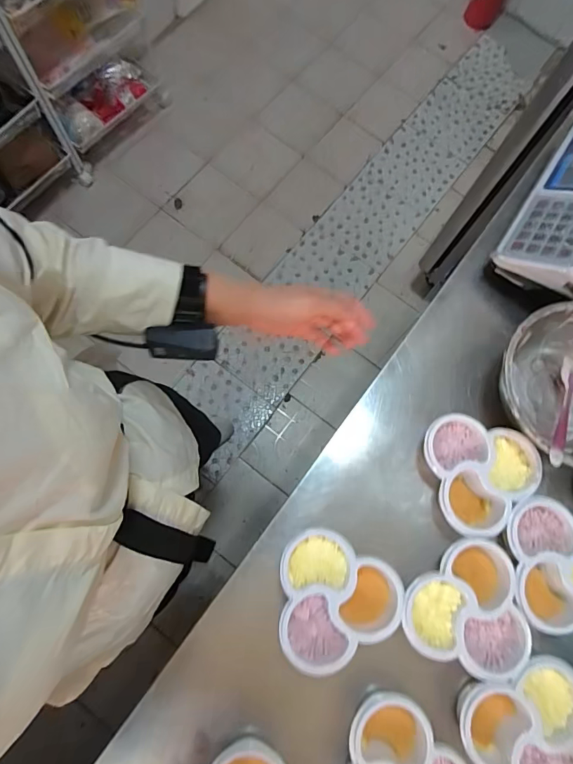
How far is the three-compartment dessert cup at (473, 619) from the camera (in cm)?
49.5
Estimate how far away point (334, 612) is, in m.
0.47
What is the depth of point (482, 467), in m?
0.52
